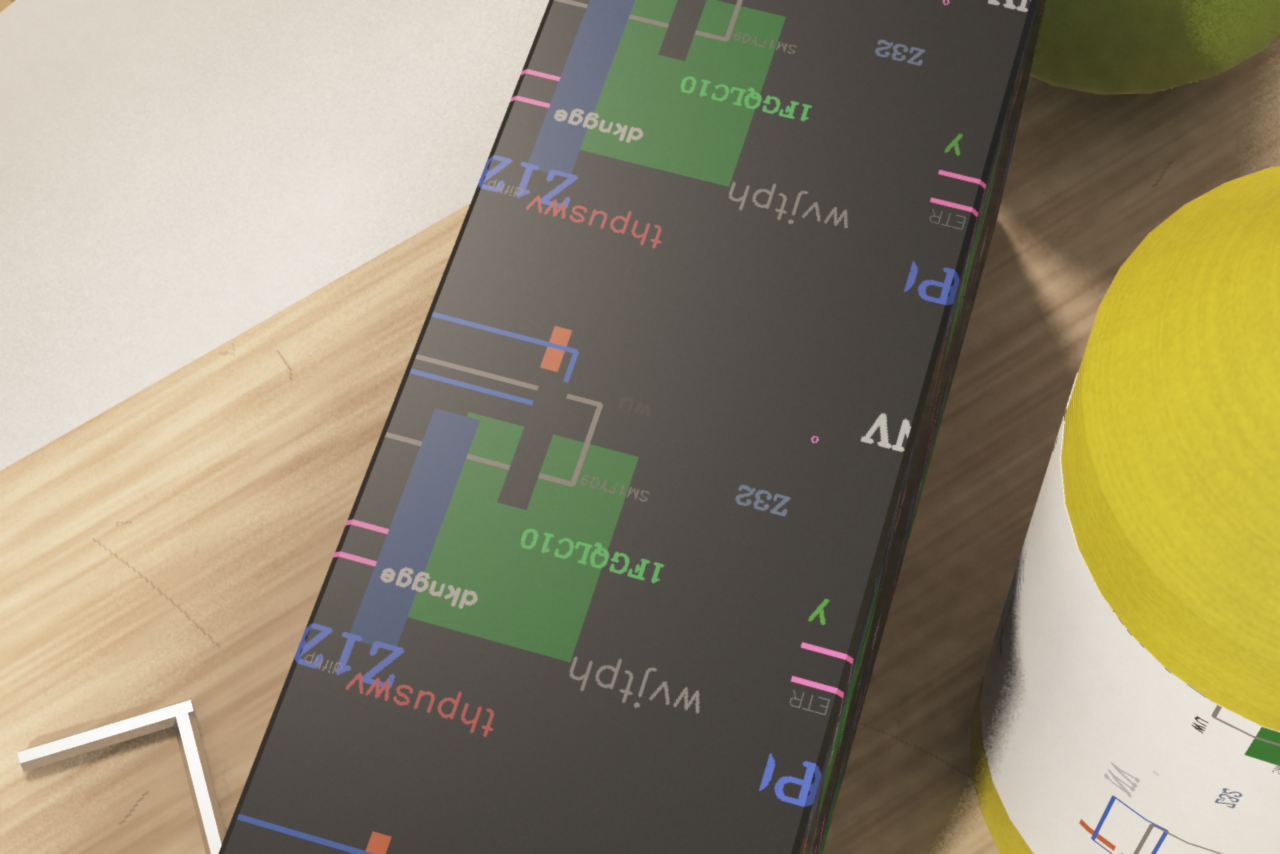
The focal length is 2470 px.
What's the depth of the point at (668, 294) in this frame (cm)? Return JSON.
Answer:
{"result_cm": 29.6}
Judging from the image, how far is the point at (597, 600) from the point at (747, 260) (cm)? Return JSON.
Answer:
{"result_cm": 4.8}
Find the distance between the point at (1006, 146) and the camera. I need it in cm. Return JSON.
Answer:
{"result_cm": 35.2}
